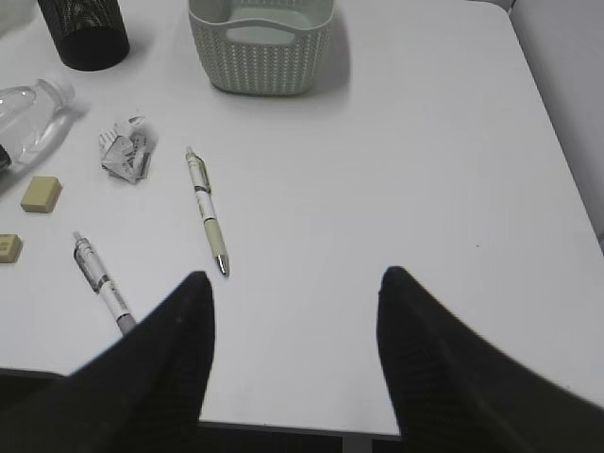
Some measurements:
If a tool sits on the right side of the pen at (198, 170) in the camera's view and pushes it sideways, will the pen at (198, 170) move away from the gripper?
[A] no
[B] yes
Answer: [B] yes
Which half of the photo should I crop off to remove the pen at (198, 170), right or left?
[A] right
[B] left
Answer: [B] left
